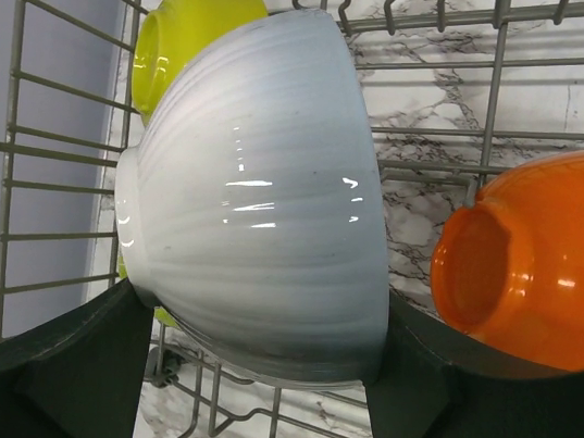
Camera-to-surface at x=429, y=30 range? [cm] Round it. Digits only.
29
how far away is the surface at x=456, y=126 from the surface at x=326, y=333
[cm] Round it. Digits only.
22
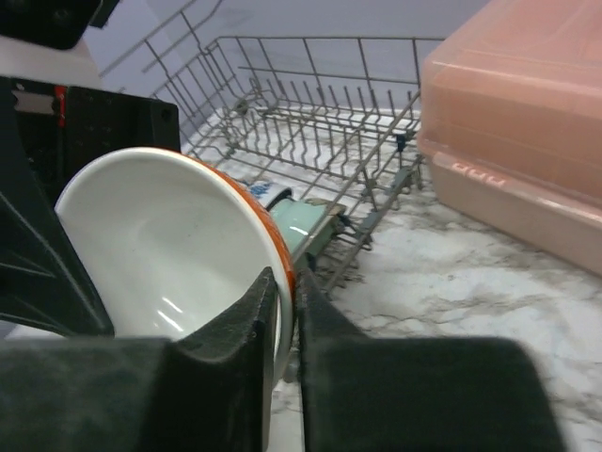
Camera-to-surface at x=82, y=158 range? [cm] Round it. Digits only.
19
how far away is the surface at x=153, y=278 from the surface at x=238, y=132
[cm] Round it. Digits only.
67
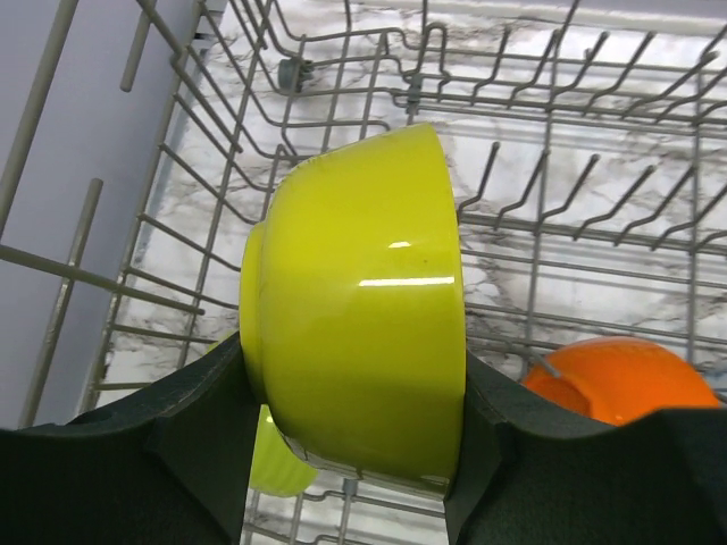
Camera-to-surface at x=385, y=137 range? [cm] Round it. Digits only.
12
how far away is the surface at x=110, y=81 from the surface at x=173, y=383
[cm] Round it. Digits only.
39
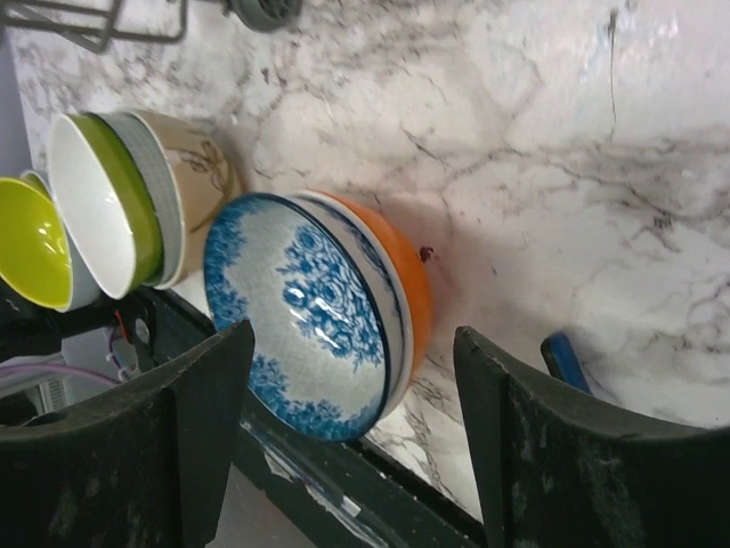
Camera-to-surface at x=532, y=99 range? [cm] Round it. Digits only.
18
how far away is the surface at x=532, y=99 from the surface at x=566, y=313
[cm] Round it. Digits only.
9
